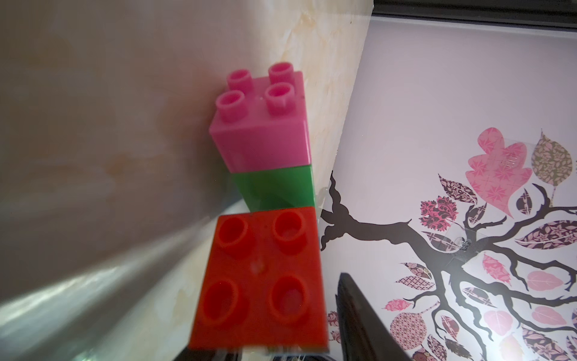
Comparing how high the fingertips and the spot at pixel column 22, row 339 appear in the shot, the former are higher.
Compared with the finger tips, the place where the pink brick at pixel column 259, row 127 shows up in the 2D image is higher.
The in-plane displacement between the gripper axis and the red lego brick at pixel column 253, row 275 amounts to 1 cm left and 3 cm up.
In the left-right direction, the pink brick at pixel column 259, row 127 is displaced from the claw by 1 cm left.
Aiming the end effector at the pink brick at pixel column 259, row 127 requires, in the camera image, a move up.
